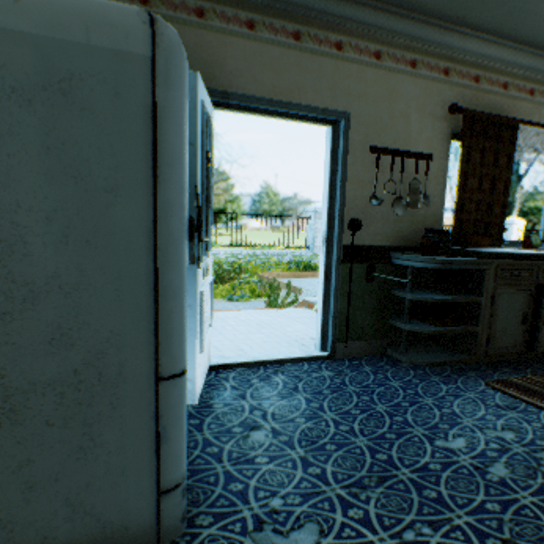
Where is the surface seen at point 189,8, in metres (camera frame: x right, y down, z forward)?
(-0.59, -1.95, 4.07)

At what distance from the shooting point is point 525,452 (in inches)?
114

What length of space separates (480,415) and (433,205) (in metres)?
2.40

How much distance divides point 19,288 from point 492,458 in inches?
103

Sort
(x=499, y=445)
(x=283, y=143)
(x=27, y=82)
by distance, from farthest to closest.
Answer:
(x=283, y=143), (x=499, y=445), (x=27, y=82)

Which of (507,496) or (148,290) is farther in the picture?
(507,496)

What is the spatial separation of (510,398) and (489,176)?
2.50 m

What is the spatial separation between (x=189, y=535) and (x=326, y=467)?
0.88 m

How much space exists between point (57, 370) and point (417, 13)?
4370 millimetres

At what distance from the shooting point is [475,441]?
3039mm

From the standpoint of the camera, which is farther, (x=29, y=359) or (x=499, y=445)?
(x=499, y=445)

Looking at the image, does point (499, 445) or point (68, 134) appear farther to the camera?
point (499, 445)

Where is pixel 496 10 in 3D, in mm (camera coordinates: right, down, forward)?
(1958, -2248, 4388)

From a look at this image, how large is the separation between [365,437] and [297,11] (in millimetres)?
3428

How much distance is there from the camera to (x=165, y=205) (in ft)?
6.28

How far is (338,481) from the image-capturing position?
8.33 feet

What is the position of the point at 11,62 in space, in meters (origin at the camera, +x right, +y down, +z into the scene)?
(-0.78, -0.63, 1.70)

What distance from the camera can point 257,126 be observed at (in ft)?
243

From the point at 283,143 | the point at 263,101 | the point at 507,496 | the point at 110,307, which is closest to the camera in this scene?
the point at 110,307

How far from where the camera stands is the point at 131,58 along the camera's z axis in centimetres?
181

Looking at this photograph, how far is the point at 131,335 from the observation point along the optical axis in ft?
6.26

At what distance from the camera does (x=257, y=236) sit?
46471 millimetres

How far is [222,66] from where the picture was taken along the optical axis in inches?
166
